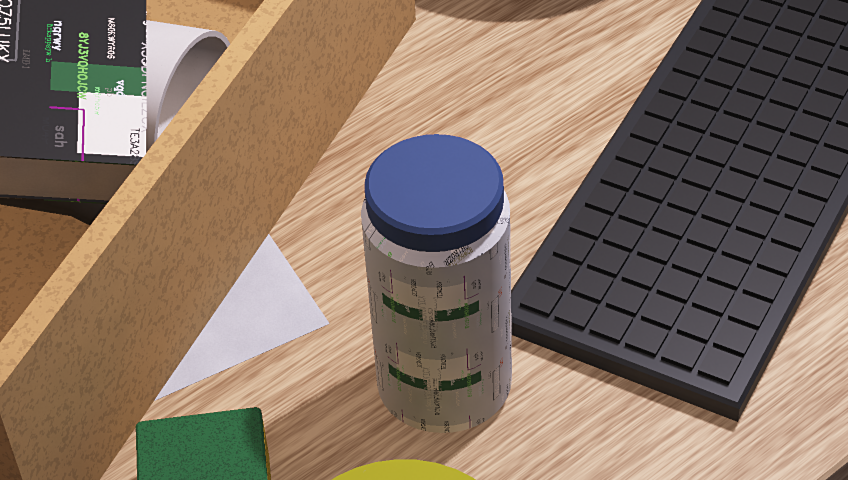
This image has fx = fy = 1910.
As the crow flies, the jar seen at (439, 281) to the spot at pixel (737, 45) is 31.8 cm.
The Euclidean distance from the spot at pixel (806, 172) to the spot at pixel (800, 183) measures 0.9 cm.
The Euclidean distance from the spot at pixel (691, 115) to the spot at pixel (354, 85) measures 18.6 cm.
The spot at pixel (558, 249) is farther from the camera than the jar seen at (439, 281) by 14.2 cm.
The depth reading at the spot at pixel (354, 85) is 106.0 cm.
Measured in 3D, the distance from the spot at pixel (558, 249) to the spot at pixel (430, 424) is 12.3 cm.
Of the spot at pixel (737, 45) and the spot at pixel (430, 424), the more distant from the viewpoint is the spot at pixel (737, 45).
